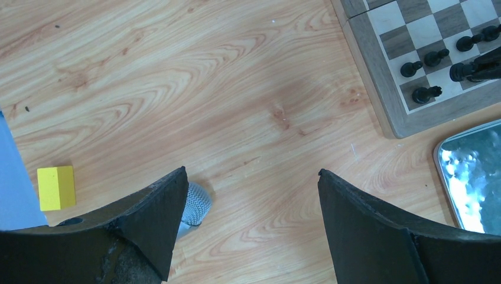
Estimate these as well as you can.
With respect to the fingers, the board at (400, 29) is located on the right.
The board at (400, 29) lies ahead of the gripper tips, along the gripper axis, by 191 mm.
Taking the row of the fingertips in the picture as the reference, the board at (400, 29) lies above it.
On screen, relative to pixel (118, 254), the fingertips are higher.
